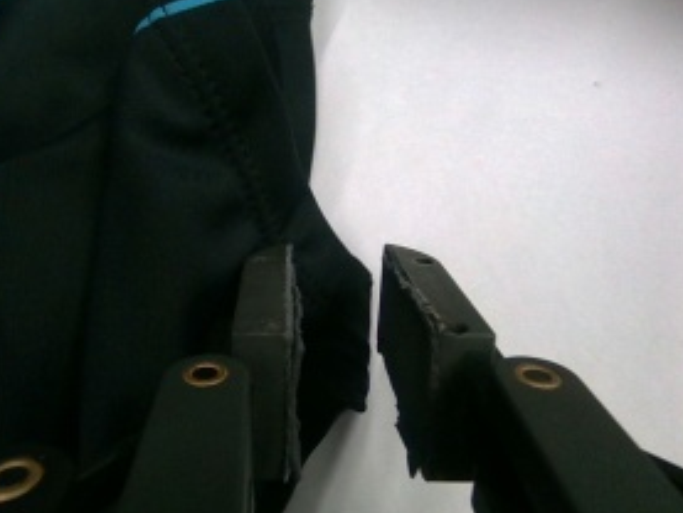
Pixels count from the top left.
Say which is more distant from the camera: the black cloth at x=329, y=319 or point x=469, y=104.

point x=469, y=104

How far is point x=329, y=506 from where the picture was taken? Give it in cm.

around 12 cm

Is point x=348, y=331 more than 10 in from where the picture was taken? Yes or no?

no

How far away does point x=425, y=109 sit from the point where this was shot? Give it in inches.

around 6 in

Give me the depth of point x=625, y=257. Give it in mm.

around 148 mm

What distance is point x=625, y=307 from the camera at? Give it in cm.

around 14 cm

